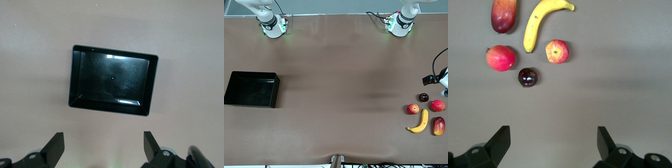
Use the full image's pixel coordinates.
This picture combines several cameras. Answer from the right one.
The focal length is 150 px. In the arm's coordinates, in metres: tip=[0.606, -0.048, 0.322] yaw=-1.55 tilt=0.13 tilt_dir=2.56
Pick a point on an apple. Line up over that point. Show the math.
Apple: pixel (557, 51)
Where the gripper would land: (567, 77)
Error right in the image ~ -0.022 m
Error up in the image ~ 0.084 m
Image right, in the arm's axes = (cos(yaw), sin(yaw)) = (cos(-1.55), sin(-1.55)) = (0.021, -1.000)
Image up, in the arm's axes = (-sin(yaw), cos(yaw)) = (1.000, 0.021)
Move = error right * image right + error up * image up = -0.022 * (0.021, -1.000) + 0.084 * (1.000, 0.021) = (0.084, 0.024) m
Target = tip + move = (0.606, -0.048) + (0.084, 0.024) = (0.690, -0.024) m
Distance to move = sqrt(0.084**2 + 0.024**2) = 0.087 m
Lined up before moving (within 0.02 m)? 0.087 >= 0.02, so no
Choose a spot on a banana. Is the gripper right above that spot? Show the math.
Banana: pixel (539, 21)
Where the gripper would land: (567, 77)
Error right in the image ~ -0.072 m
Error up in the image ~ 0.171 m
Image right, in the arm's axes = (cos(yaw), sin(yaw)) = (cos(-1.55), sin(-1.55)) = (0.021, -1.000)
Image up, in the arm's axes = (-sin(yaw), cos(yaw)) = (1.000, 0.021)
Move = error right * image right + error up * image up = -0.072 * (0.021, -1.000) + 0.171 * (1.000, 0.021) = (0.169, 0.076) m
Target = tip + move = (0.606, -0.048) + (0.169, 0.076) = (0.775, 0.028) m
Distance to move = sqrt(0.169**2 + 0.076**2) = 0.185 m
Lined up (within 0.02 m)? 0.185 >= 0.02, so no
